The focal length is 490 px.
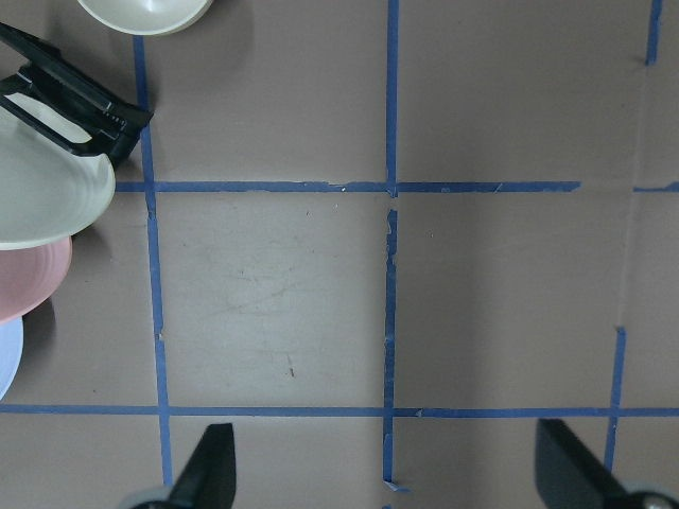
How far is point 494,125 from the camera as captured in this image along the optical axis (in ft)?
1.543

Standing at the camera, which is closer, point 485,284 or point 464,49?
point 464,49

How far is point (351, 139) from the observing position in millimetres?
476

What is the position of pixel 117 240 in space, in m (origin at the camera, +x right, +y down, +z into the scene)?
(-0.227, -0.016, 0.496)

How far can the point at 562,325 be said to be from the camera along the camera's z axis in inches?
19.94

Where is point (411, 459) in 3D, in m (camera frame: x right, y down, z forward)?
(0.075, 0.222, 0.537)

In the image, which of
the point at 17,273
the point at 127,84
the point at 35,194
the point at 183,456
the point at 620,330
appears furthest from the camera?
the point at 183,456

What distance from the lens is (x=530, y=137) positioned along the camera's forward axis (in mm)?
471

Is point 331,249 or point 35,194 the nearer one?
point 35,194

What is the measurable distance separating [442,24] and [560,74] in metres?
0.120

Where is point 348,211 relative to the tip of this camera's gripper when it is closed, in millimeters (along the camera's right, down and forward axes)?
(-6, -102, 328)

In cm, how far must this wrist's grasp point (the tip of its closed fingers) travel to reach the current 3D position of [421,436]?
40.3

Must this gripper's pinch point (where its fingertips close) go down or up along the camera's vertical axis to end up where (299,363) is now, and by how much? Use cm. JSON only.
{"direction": "down", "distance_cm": 5.5}

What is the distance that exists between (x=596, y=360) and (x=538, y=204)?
0.178m

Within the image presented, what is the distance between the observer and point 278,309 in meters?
0.508

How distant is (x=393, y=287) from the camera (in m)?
0.502

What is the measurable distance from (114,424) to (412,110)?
455 mm

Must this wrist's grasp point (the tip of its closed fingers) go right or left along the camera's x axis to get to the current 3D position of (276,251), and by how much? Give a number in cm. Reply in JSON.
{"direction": "left", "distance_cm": 7.9}

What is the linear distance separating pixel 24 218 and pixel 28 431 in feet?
0.934

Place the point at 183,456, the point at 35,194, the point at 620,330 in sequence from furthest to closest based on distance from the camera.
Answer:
1. the point at 183,456
2. the point at 620,330
3. the point at 35,194

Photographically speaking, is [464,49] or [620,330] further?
[620,330]

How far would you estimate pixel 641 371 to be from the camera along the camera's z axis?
20.28 inches

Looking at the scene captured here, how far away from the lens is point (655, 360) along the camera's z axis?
0.512 meters

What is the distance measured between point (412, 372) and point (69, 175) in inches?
15.09

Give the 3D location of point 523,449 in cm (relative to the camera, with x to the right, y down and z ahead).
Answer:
(19.6, 20.9, 53.3)

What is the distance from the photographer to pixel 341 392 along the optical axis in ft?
1.718

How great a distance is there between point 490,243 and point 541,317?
3.76 inches
